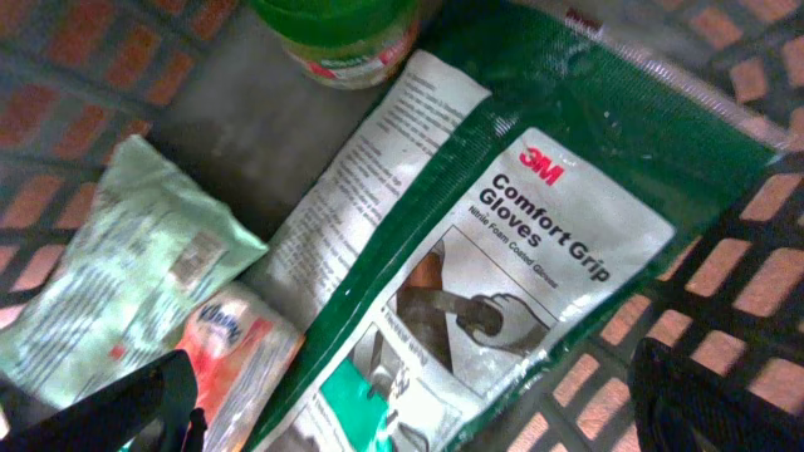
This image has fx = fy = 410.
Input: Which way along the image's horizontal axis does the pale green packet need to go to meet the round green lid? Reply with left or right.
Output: right
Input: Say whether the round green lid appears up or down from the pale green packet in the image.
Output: up
